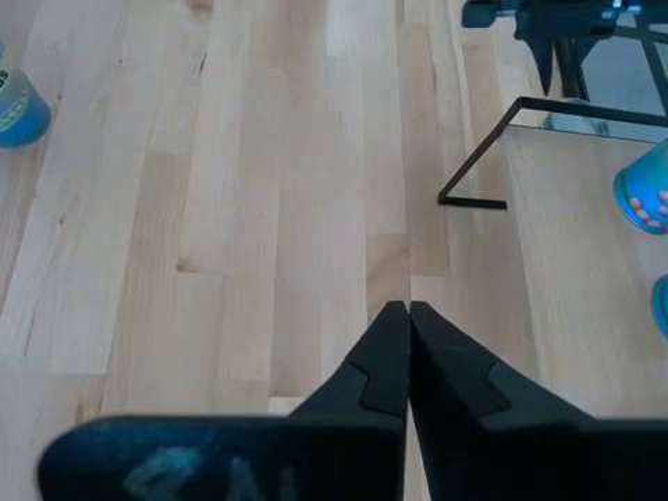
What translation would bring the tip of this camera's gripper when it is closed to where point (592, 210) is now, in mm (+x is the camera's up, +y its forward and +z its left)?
(51, 259, -200)

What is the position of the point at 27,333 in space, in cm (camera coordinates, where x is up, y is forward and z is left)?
(-7.2, 40.6, 26.7)

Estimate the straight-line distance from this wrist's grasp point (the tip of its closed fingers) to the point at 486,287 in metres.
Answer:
0.410

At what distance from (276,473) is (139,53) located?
590 millimetres

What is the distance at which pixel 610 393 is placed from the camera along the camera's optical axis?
313 mm

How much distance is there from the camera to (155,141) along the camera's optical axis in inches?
19.31

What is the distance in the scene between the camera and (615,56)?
1.866 meters

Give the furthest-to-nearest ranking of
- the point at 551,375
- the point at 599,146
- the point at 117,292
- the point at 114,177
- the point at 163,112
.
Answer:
1. the point at 163,112
2. the point at 114,177
3. the point at 117,292
4. the point at 599,146
5. the point at 551,375

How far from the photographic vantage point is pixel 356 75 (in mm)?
564

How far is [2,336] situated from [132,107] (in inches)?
10.18

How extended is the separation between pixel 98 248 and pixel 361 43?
0.399 m

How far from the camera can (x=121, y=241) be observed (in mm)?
447

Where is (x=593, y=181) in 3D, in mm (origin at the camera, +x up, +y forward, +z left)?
(59, 378, -224)

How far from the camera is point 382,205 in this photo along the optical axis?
50.5 centimetres

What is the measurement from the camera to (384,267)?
0.479m

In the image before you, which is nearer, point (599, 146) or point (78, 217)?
point (599, 146)

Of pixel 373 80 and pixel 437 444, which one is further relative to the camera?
pixel 373 80

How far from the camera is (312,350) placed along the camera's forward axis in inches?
17.21

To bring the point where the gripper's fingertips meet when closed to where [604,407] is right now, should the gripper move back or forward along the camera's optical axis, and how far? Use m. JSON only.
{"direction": "forward", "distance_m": 0.200}

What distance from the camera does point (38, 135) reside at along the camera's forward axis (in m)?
0.470

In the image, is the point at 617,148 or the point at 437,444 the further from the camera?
the point at 617,148

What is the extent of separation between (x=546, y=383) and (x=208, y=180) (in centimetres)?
37.0

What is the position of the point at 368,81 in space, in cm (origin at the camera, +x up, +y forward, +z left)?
(21.2, 56.4, -4.3)

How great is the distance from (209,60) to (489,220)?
37.8 cm

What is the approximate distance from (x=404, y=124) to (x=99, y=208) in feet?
1.144

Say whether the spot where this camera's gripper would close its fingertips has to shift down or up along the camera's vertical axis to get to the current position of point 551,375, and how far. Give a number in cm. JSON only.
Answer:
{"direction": "down", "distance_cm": 6.9}

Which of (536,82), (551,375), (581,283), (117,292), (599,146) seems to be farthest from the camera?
(536,82)
